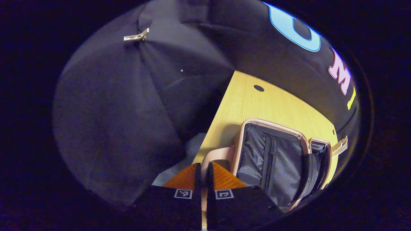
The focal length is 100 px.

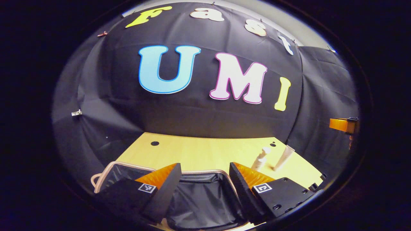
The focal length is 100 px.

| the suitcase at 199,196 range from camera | 252 millimeters. |
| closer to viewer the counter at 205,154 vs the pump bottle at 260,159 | The pump bottle. |
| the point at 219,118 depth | 615 millimeters. |
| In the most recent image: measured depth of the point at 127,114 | 524 millimeters. |
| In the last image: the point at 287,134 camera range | 783 millimeters. |
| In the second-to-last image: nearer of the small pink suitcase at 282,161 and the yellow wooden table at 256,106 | The small pink suitcase. |
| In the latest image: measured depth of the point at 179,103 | 541 millimeters. |
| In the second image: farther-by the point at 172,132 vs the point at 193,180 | 339 millimeters. |
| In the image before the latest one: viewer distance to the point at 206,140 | 250 millimeters. |
